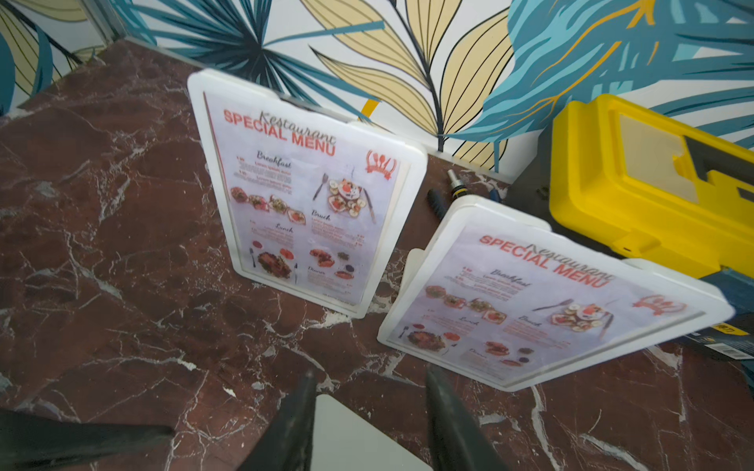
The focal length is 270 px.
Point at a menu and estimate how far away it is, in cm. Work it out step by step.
Pixel: (310, 185)
Endpoints: (222, 176), (384, 223)
Span in pixels = sqrt((384 - 222)^2 + (223 - 176)^2) = 169 px
Actual span ≈ 14.3 cm
Depth = focal length * actual span / span in pixels = 270 * 14.3 / 169 = 22.8 cm
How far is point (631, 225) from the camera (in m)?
0.248
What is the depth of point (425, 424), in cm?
29.0
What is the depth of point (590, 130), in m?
0.282
